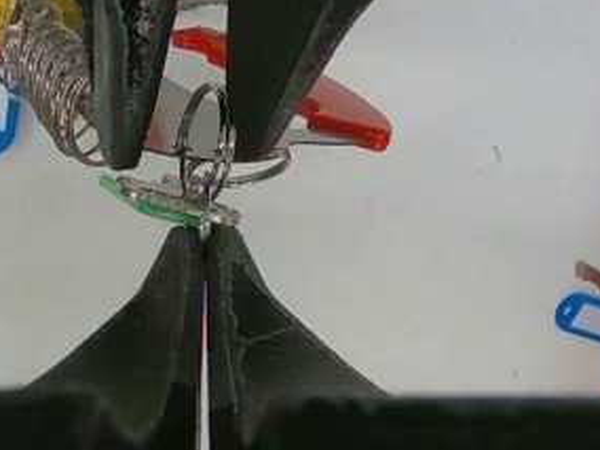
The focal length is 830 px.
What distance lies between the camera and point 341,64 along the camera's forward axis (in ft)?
1.099

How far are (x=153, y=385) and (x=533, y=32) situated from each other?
12.87 inches

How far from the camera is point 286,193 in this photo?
34.9 cm

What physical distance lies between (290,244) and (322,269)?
21 millimetres

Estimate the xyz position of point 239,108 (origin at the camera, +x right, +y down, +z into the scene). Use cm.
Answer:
(-1.1, -2.1, 14.9)

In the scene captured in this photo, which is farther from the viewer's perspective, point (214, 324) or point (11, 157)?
point (11, 157)

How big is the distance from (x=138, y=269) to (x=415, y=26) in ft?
0.497

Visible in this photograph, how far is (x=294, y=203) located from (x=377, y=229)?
0.044m

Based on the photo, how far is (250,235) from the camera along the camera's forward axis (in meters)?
0.350

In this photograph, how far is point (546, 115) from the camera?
38.8 cm

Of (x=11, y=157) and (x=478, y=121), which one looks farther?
(x=478, y=121)

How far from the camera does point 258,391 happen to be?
0.078m

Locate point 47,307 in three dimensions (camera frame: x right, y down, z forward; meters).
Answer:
(-0.101, 0.033, 0.326)

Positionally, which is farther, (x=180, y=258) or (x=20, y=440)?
(x=180, y=258)

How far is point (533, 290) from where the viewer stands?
428 mm

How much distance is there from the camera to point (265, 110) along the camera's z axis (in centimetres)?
14.1

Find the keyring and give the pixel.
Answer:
[201,140]

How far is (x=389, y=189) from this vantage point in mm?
369
